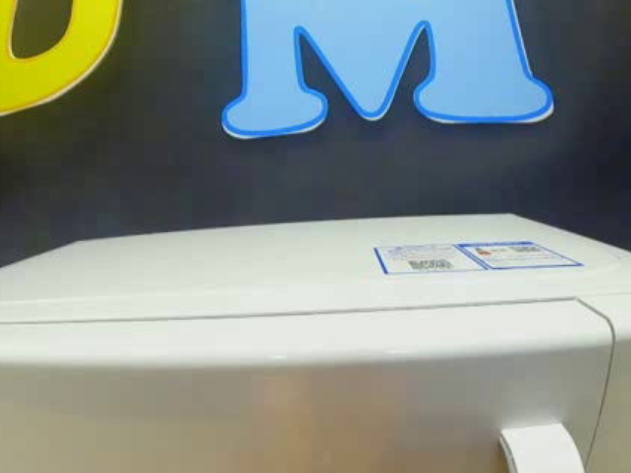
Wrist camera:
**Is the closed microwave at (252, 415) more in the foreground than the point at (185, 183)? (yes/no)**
Yes.

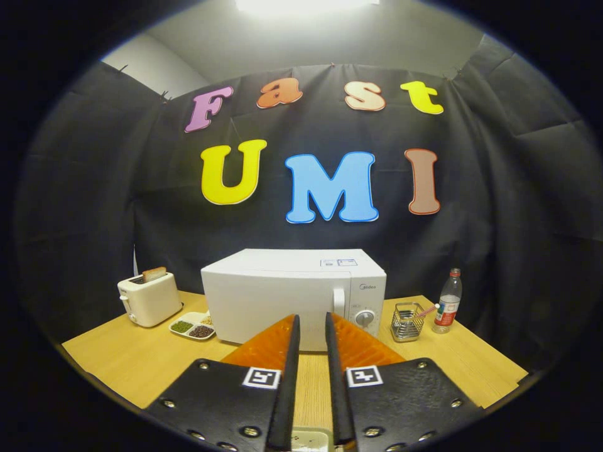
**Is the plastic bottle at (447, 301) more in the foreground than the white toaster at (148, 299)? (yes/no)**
Yes.

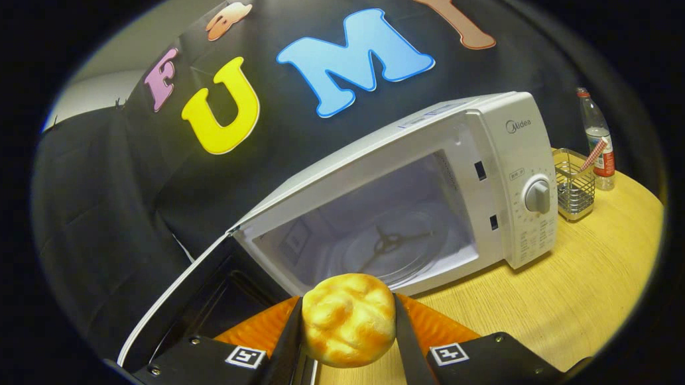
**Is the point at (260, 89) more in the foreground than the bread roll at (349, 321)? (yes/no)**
No.

